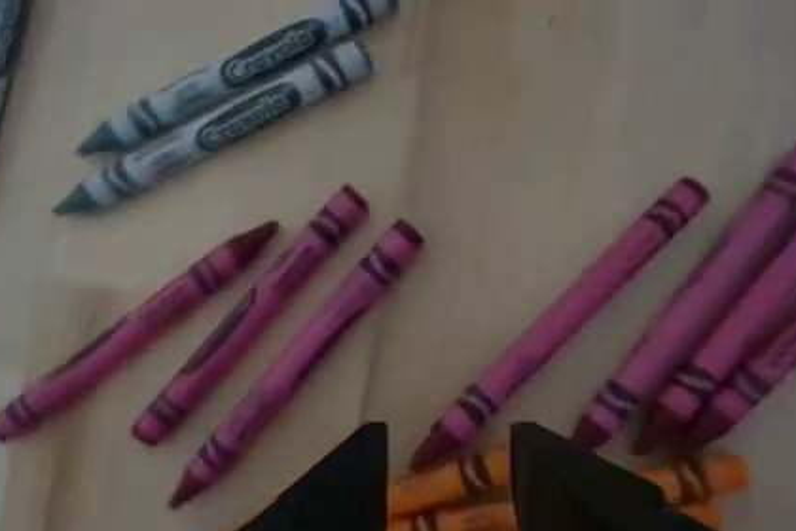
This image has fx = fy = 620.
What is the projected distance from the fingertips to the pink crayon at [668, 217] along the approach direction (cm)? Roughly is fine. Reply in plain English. Along where the gripper points, the separation between its tips and the pink crayon at [668, 217] is 5 centimetres.
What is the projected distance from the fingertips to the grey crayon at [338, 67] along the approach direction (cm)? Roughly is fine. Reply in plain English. Along where the gripper points, the separation between its tips and the grey crayon at [338, 67] is 7 centimetres.
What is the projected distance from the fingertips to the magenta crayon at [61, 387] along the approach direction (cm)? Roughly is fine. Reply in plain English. Along where the gripper points, the separation between its tips and the magenta crayon at [61, 387] is 5 centimetres.
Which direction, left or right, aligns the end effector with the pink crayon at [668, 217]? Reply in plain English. The lateral correction needed for the pink crayon at [668, 217] is to the right.
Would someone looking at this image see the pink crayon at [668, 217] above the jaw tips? Yes.
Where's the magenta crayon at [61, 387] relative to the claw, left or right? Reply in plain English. In the photo, the magenta crayon at [61, 387] is found to the left of the gripper.
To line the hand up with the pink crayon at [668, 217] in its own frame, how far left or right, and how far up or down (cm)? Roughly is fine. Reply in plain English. The in-plane displacement from the gripper axis to the pink crayon at [668, 217] amounts to 5 centimetres to the right and 4 centimetres up.
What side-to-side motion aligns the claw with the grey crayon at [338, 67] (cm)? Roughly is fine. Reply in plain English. The left-right offset of the grey crayon at [338, 67] with respect to the end effector is 3 centimetres to the left.
